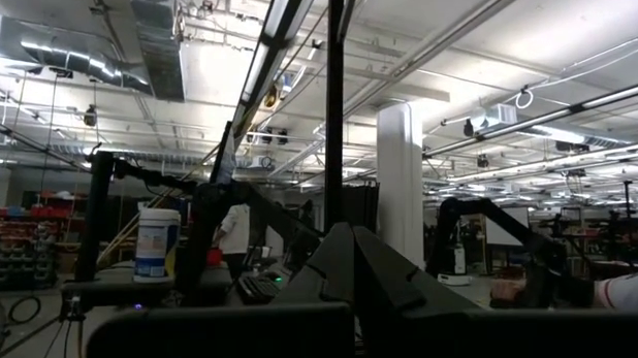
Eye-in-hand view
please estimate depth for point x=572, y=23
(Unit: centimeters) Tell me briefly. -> I'd say 280 centimetres.
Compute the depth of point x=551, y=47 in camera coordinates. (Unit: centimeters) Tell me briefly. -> It's about 315 centimetres away.
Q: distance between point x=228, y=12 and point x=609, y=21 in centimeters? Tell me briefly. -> It comes to 315 centimetres.
